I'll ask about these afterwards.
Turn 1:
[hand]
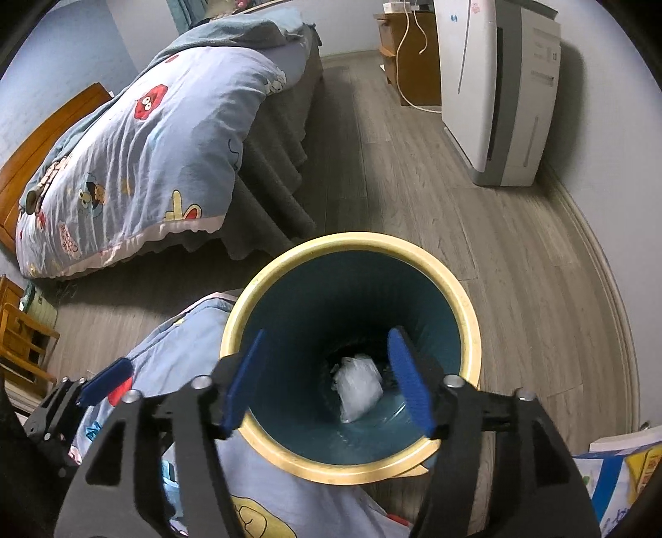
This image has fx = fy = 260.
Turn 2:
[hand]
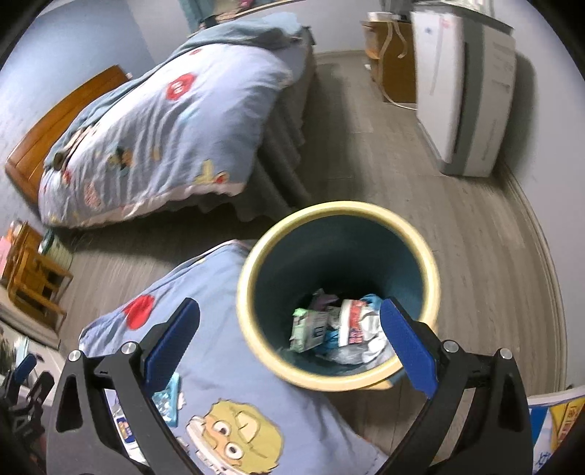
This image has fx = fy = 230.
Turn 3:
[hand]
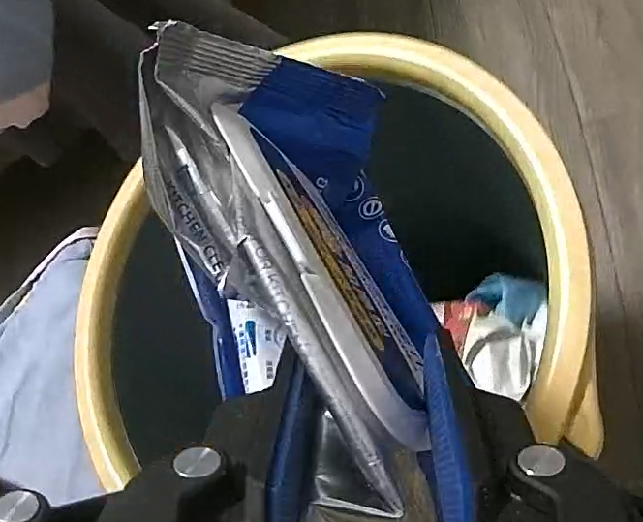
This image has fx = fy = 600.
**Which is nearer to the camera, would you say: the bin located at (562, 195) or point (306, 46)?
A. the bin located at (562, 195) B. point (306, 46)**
A

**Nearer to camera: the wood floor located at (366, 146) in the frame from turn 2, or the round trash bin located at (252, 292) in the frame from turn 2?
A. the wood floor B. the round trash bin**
B

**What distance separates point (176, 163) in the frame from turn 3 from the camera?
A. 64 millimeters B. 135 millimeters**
B

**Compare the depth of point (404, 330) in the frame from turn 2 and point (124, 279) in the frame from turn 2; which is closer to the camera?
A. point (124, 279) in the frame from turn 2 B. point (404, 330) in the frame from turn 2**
B

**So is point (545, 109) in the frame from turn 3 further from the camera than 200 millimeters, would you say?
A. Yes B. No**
A

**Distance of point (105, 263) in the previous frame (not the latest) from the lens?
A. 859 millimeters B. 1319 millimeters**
A

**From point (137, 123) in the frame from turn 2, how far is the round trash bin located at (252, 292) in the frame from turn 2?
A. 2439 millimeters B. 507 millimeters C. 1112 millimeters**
B

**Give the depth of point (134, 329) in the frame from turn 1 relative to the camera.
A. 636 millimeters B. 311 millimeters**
A

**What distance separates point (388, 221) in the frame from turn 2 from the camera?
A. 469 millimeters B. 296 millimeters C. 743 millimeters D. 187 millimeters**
B

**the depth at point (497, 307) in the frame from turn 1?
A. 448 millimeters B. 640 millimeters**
A

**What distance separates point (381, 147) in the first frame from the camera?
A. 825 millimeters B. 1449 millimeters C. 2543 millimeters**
A

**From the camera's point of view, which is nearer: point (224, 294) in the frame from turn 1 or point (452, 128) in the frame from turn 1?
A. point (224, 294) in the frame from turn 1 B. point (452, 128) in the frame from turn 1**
A

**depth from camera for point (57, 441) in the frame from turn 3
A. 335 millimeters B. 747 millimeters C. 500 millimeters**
A

